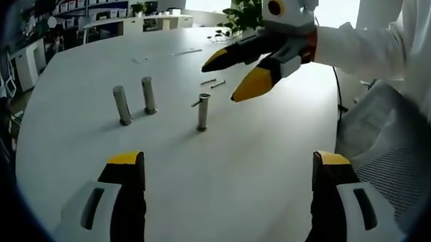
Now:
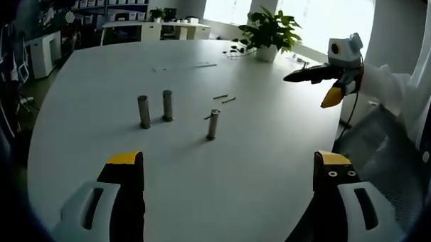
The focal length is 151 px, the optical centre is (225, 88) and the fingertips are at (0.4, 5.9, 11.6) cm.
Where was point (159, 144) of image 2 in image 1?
[145, 140]
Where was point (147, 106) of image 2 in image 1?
[125, 99]
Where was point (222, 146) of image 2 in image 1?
[216, 136]
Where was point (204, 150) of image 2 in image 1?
[196, 143]
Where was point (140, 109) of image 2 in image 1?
[117, 103]
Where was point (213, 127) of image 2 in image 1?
[203, 115]
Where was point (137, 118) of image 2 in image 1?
[116, 114]
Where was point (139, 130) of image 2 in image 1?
[119, 127]
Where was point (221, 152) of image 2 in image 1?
[216, 144]
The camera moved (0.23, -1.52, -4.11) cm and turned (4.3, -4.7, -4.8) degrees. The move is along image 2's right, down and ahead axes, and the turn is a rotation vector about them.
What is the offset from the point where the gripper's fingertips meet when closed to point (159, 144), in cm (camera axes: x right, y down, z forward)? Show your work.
Match in image 1: (145, 140)
Lens distortion: too large to triangulate
Depth: about 23.8 cm
Right of the camera: about -11.8 cm
Down from the camera: about 10.0 cm
From the fingertips = (right, down, depth) - fingertips = (-11.8, 10.0, 23.8) - (0.4, 5.9, 11.6) = (-12.2, 4.1, 12.2) cm
Would the fingertips close on that exact spot? no
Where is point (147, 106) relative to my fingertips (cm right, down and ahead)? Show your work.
Match in image 1: (125, 99)
Lens distortion: too large to triangulate
Depth: about 25.3 cm
Right of the camera: about -14.5 cm
Down from the camera: about 3.4 cm
From the fingertips = (right, down, depth) - fingertips = (-14.5, 3.4, 25.3) - (0.4, 5.9, 11.6) = (-14.9, -2.5, 13.7) cm
Would the fingertips close on that exact spot? no
